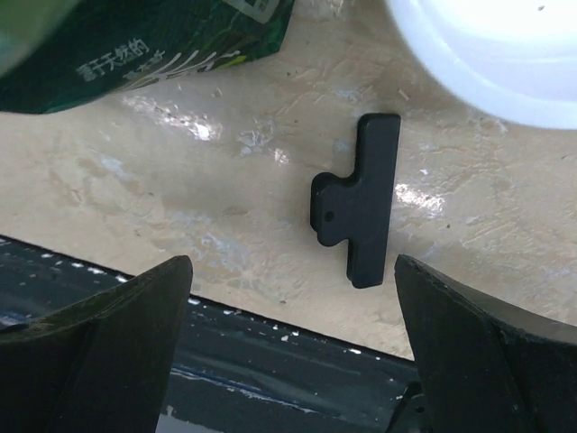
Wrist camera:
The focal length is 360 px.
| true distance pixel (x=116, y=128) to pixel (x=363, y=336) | 20.0 centimetres |
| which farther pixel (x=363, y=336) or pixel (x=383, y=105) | pixel (x=363, y=336) |
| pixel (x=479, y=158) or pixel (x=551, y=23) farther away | pixel (x=479, y=158) |
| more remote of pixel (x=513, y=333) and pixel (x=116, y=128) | pixel (x=116, y=128) |
